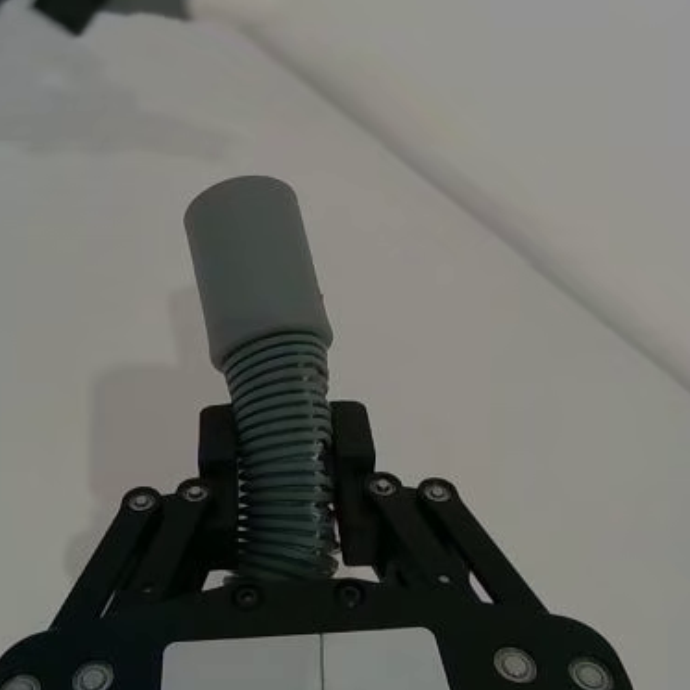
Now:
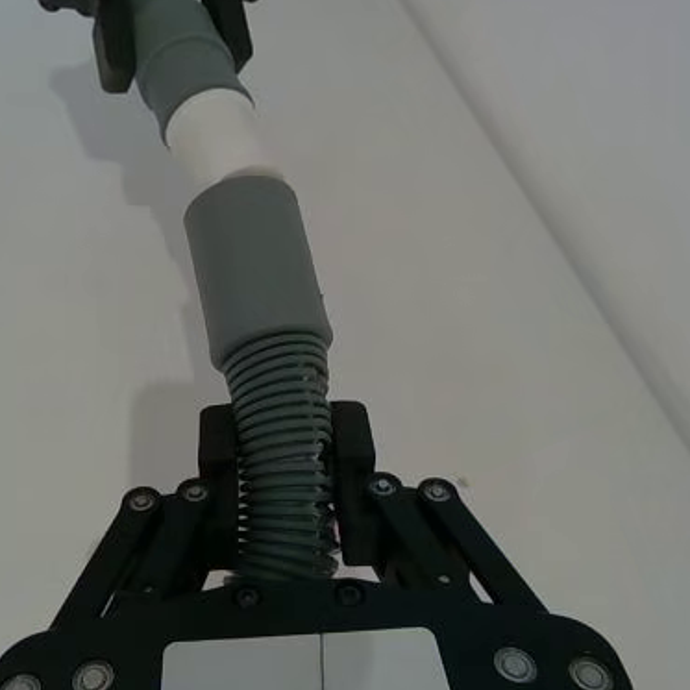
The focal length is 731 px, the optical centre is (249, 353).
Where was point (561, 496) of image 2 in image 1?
[368, 361]
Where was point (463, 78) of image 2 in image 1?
out of view
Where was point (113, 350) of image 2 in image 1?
out of view
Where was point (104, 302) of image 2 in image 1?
out of view
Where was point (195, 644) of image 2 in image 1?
on the gripper
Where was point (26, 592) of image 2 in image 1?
out of view
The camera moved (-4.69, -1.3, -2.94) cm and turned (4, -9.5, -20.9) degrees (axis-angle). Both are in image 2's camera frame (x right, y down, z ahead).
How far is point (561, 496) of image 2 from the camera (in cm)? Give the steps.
In image 1: (368, 361)
Lens distortion: small
Corrected for the turn = (368, 361) rotated by (-4, 9.5, 20.9) degrees = (474, 479)
Parallax in x = 474 - 561 = -87 px
Pixels from centre = 474 - 249 = 225 px
Depth = (focal length × move right - pixels from centre × move ahead) / parallax = (731 × (-4.69) - 225 × (-2.94)) / (-87) = (-3428.39 - (-661.5)) / (-87) = -2766.89 / (-87) = 31.8 cm
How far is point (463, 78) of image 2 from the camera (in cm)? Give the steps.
In image 1: out of view, so can't triangulate
Estimated depth ≈ 46.6 cm
